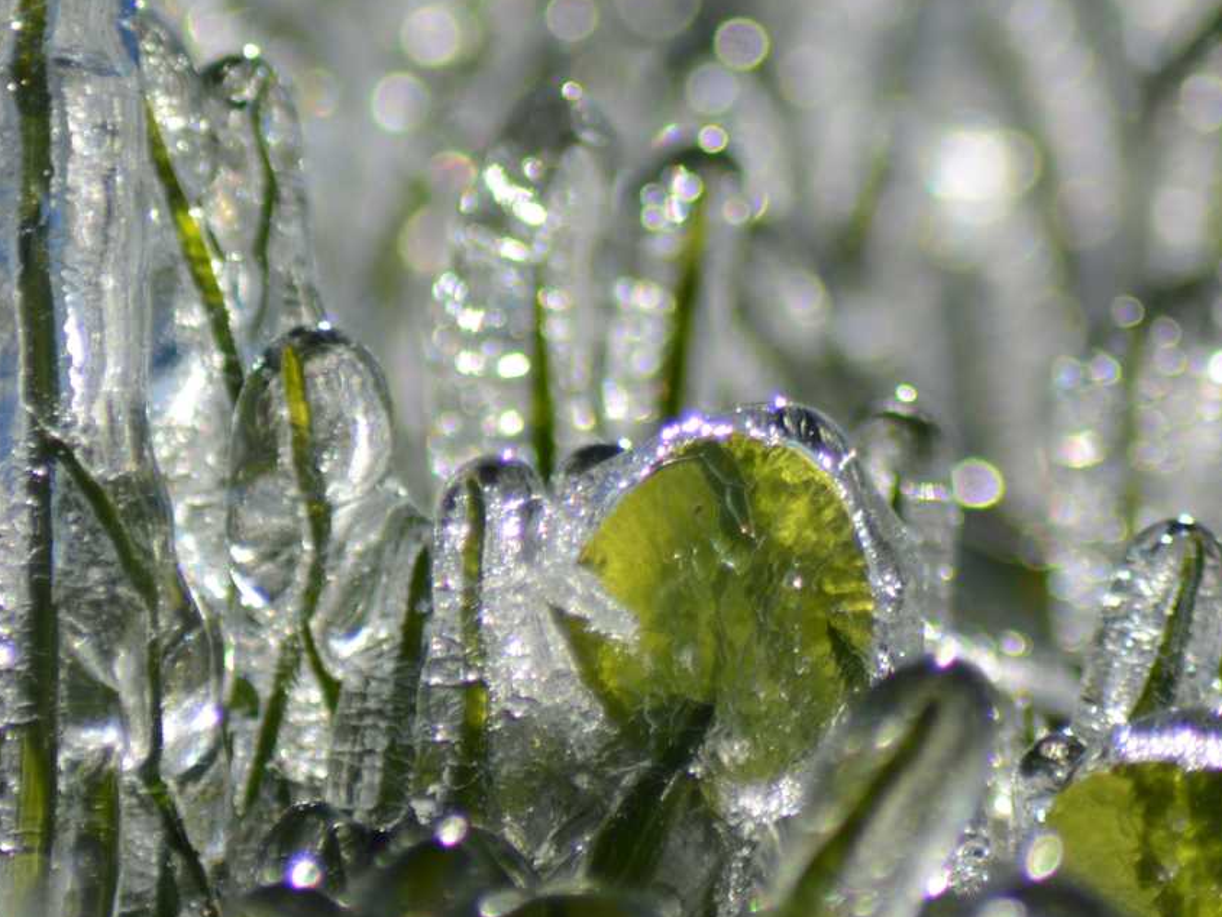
In camera coordinates, the dark green plant stem at (38, 413) has a depth of 18.0cm.
The green leaf at (731, 604) and the surface at (700, 186) differ in depth, and the closer of them is the green leaf at (731, 604).
The distance from the camera to the surface at (1135, 852) is 18.0cm.
The surface at (539, 406) sits deeper in the scene than the ice sheath at (44, 438), by 5.4cm.
